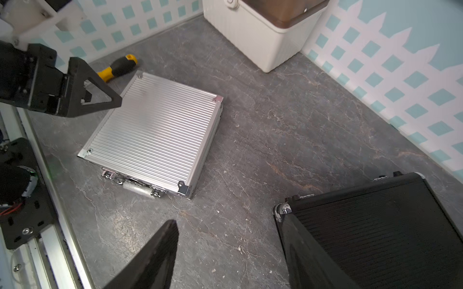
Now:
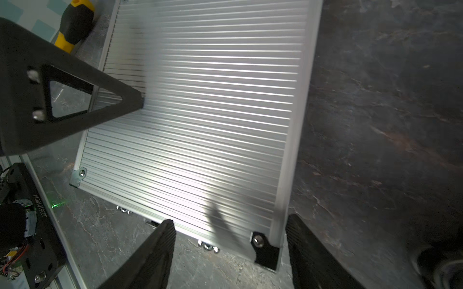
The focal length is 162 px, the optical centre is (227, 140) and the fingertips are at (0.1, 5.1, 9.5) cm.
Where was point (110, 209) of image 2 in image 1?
[115, 184]
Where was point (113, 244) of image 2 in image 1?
[112, 207]
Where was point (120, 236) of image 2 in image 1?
[119, 202]
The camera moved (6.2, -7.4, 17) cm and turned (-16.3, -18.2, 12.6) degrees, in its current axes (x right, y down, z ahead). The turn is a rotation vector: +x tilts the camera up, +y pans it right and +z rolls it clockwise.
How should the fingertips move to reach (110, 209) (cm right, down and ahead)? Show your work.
In image 1: (115, 184)
Lens distortion: small
Corrected for the turn = (115, 184) rotated by (16.3, 18.2, -12.6) degrees = (187, 148)
Disparity in x = 187 - 110 = 77 px
Pixels from centre = 187 - 227 = -40 px
Depth = (focal length * move right - pixels from centre * move ahead) / disparity = (162 * 6.2 - (-40) * 17) / 77 = (1004.4 - (-680)) / 77 = 1684.4 / 77 = 21.9 cm
Right of the camera ≈ -15.9 cm
Down from the camera ≈ 8.8 cm
Offset = (right, down, depth) - fingertips = (-15.9, 8.8, 21.9) - (0.1, 5.1, 9.5) = (-16.0, 3.7, 12.4) cm
Would closing now pinch that exact spot? no
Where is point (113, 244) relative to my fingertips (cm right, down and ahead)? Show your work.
In image 1: (112, 207)
Lens distortion: small
Corrected for the turn = (112, 207) rotated by (16.3, 18.2, -12.6) degrees = (191, 166)
Disparity in x = 191 - 113 = 78 px
Pixels from centre = 191 - 227 = -36 px
Depth = (focal length * move right - pixels from centre * move ahead) / disparity = (162 * 6.2 - (-36) * 17) / 78 = (1004.4 - (-612)) / 78 = 1616.4 / 78 = 20.7 cm
Right of the camera ≈ -14.7 cm
Down from the camera ≈ 12.5 cm
Offset = (right, down, depth) - fingertips = (-14.7, 12.5, 20.7) - (0.1, 5.1, 9.5) = (-14.8, 7.4, 11.2) cm
Would closing now pinch that exact spot? no
